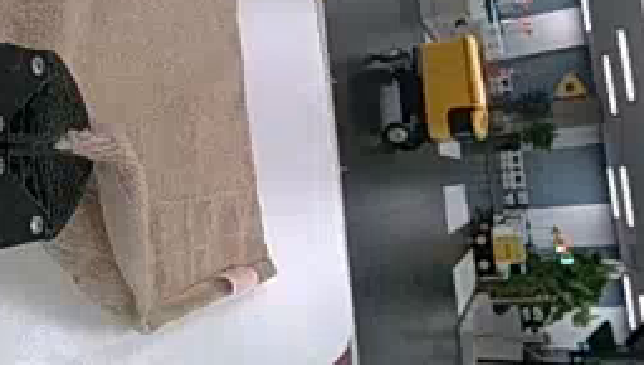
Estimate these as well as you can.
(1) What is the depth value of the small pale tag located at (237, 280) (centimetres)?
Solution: Roughly 40.2 centimetres.
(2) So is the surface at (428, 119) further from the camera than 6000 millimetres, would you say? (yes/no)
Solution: no
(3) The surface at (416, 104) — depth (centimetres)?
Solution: It's about 415.0 centimetres away.
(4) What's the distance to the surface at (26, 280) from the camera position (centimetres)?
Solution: Maybe 26.7 centimetres.
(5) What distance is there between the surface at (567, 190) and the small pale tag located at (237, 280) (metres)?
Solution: About 15.242 metres, straight-line.
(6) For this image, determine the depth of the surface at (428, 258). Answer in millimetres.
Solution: Estimated at 5403 millimetres.
